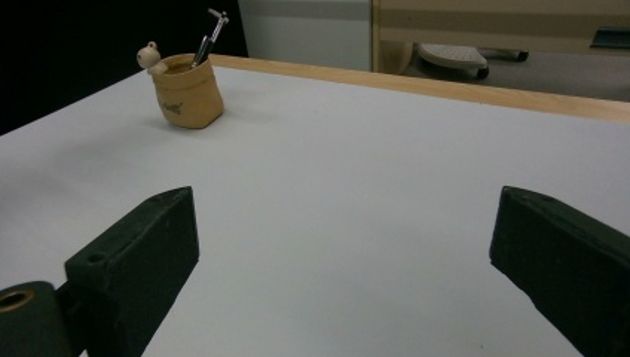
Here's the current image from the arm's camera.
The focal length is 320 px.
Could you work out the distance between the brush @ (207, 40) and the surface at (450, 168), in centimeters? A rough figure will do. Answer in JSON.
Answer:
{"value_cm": 32}
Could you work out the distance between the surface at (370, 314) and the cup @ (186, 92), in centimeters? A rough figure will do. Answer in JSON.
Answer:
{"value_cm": 33}
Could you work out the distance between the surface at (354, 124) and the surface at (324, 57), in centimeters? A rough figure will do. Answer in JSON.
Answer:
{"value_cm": 136}
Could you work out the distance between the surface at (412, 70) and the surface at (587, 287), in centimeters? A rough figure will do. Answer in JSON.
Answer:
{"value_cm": 205}
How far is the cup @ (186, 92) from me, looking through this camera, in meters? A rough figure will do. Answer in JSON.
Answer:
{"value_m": 0.40}
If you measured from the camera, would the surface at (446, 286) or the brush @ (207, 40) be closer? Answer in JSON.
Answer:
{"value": "surface at (446, 286)"}
